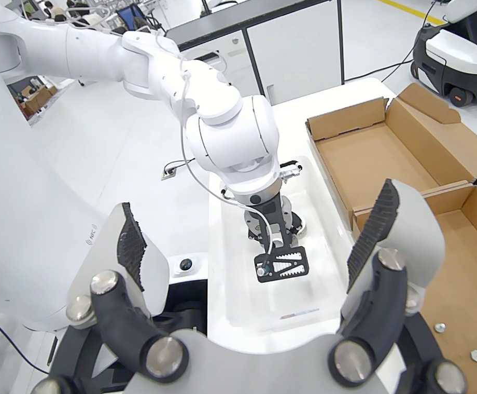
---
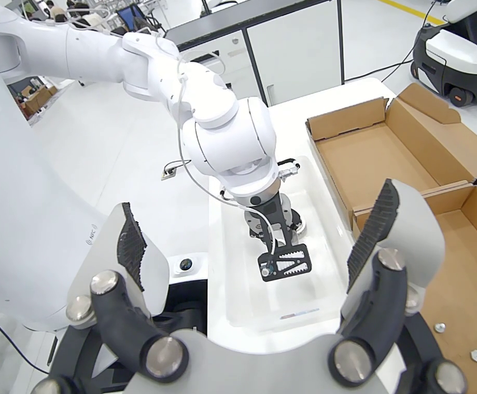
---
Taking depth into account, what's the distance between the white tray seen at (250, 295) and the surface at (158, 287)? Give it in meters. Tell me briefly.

About 0.209 meters apart.

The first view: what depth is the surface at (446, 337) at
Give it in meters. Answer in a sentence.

The surface at (446, 337) sits about 0.314 meters away.

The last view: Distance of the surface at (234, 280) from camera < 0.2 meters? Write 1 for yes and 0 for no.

0

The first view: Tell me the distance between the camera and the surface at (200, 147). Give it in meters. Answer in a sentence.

The camera is 0.295 meters from the surface at (200, 147).

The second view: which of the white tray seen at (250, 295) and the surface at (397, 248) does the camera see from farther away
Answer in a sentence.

My answer is the white tray seen at (250, 295).

